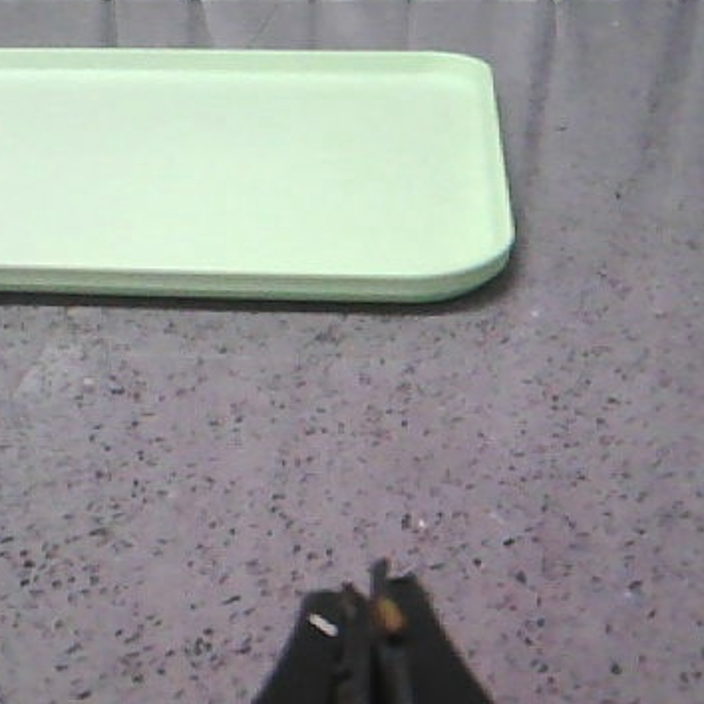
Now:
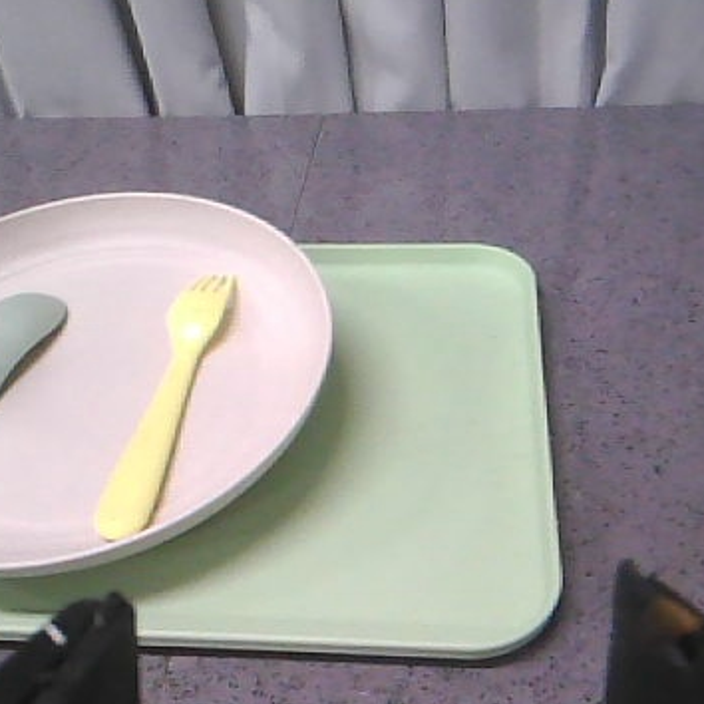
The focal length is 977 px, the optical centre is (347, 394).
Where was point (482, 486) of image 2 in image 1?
[430, 201]
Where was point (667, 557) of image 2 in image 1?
[628, 247]
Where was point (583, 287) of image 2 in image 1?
[541, 94]
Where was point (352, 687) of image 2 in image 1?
[277, 327]
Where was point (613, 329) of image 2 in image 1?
[571, 117]
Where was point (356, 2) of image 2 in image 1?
out of view
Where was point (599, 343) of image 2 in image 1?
[557, 124]
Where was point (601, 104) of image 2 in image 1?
out of view
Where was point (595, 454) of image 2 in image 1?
[552, 187]
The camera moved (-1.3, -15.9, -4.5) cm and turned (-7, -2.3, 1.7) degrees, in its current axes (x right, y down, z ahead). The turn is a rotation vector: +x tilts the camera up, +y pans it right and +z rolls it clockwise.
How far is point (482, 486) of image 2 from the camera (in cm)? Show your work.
Match in image 1: (430, 201)
Lens distortion: small
Corrected for the turn = (430, 201) rotated by (7, 2.3, -1.7) degrees = (465, 69)
Disparity in y = 69 - 486 = -417 px
Pixels from centre = 69 - 394 = -325 px
Depth = (focal length · move down - pixels from centre · move ahead) / disparity = (977 · (-15.9) - (-325) · (-4.5)) / (-417) = (-15534.3 - 1462.5) / (-417) = -16996.8 / (-417) = 40.8 cm
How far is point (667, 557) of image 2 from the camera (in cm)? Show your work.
Match in image 1: (628, 247)
Lens distortion: small
Corrected for the turn = (628, 247) rotated by (7, 2.3, -1.7) degrees = (673, 110)
Disparity in y = 110 - 557 = -447 px
Pixels from centre = 110 - 394 = -284 px
Depth = (focal length · move down - pixels from centre · move ahead) / disparity = (977 · (-15.9) - (-284) · (-4.5)) / (-447) = (-15534.3 - 1278) / (-447) = -16812.3 / (-447) = 37.6 cm
